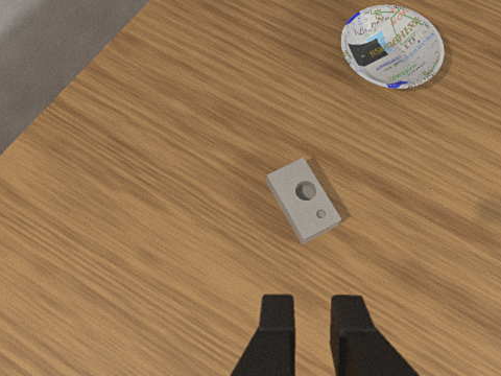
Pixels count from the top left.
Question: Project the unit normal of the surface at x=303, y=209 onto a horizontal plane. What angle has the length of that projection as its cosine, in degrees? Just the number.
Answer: 90

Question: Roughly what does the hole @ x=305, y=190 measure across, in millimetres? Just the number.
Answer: 22

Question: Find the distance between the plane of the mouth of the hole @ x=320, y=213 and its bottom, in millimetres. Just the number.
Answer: 4

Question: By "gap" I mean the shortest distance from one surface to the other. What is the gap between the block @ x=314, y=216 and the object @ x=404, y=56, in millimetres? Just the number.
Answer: 120

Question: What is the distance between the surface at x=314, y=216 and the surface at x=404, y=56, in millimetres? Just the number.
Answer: 252

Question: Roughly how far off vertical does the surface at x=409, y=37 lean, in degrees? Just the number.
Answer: 47

